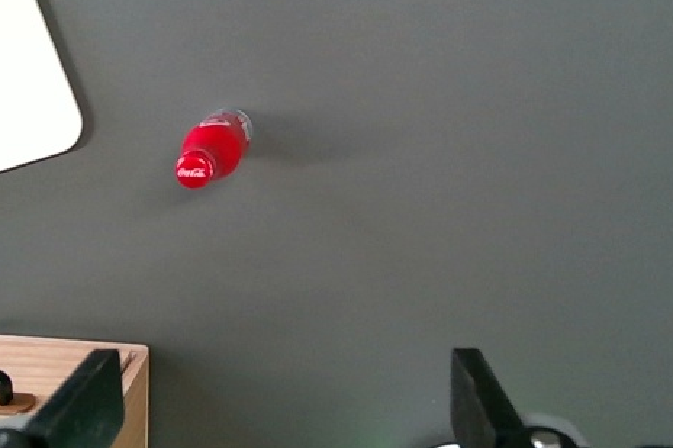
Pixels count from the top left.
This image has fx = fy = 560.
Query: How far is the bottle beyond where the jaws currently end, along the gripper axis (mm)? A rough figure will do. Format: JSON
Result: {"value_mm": 303}
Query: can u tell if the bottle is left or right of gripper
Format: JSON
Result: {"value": "left"}
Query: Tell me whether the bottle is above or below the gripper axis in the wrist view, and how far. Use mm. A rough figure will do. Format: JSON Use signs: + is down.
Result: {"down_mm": -30}
